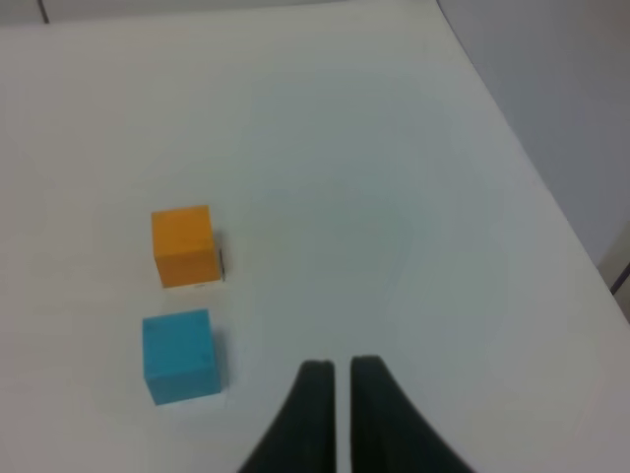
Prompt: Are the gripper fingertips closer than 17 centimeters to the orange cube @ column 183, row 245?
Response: nope

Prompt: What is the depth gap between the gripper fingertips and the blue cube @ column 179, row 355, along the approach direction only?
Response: about 20.9 centimeters

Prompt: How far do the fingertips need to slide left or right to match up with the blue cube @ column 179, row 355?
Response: 7.9 centimeters left

